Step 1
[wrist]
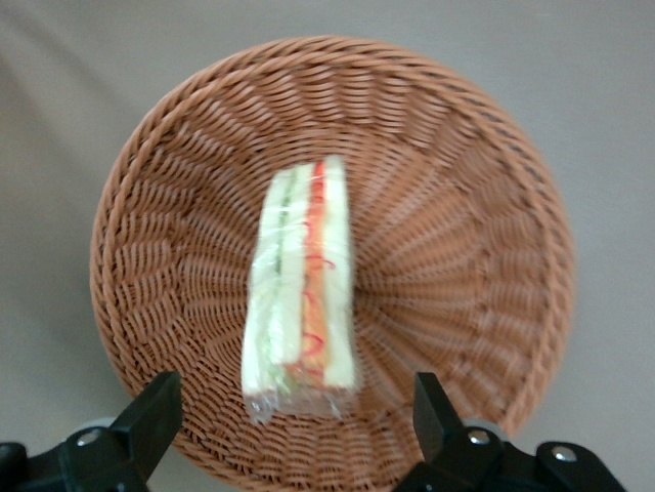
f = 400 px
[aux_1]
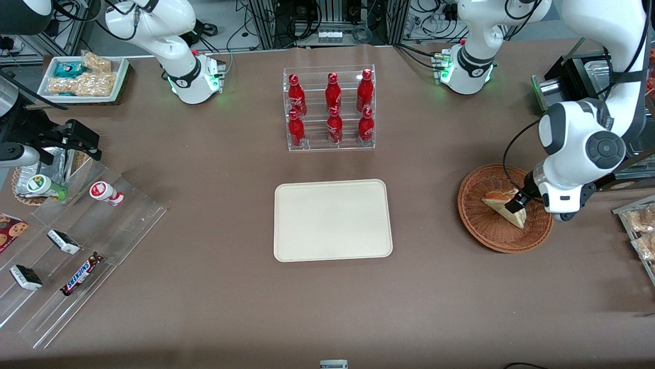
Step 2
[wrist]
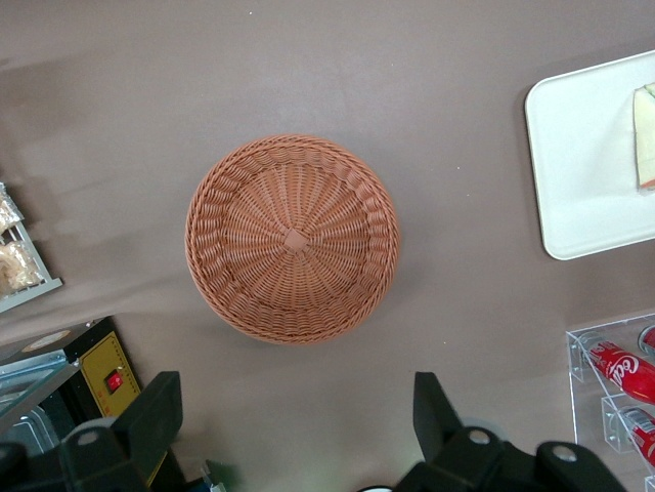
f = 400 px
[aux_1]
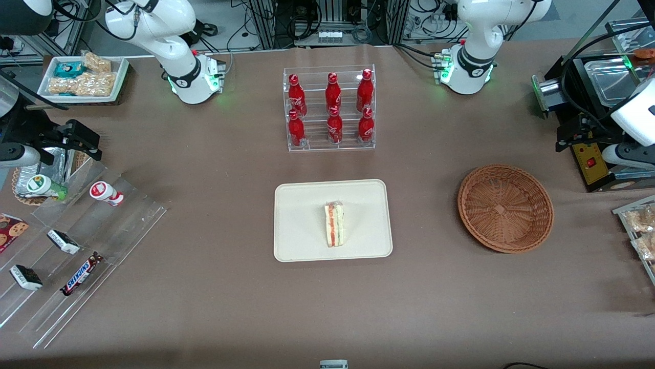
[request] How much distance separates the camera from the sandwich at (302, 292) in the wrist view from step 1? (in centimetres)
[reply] about 18.7 cm
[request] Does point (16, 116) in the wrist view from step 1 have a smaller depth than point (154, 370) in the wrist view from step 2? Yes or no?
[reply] yes
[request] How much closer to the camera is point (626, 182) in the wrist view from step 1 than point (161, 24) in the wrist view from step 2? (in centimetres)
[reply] 27.5 cm
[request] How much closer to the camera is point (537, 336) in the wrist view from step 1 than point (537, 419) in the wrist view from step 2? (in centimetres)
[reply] 44.1 cm
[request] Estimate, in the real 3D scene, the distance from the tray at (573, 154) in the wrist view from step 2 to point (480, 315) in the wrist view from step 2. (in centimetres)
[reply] about 27.5 cm
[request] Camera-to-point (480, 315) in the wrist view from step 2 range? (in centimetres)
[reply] about 63.0 cm
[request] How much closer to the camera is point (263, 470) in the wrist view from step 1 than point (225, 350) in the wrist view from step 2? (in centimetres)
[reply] 36.6 cm
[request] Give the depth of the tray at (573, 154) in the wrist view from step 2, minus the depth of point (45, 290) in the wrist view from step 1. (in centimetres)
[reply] 25.3 cm
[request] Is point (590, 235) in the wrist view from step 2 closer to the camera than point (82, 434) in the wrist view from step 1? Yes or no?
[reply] no
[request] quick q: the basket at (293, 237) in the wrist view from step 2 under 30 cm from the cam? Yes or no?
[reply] no
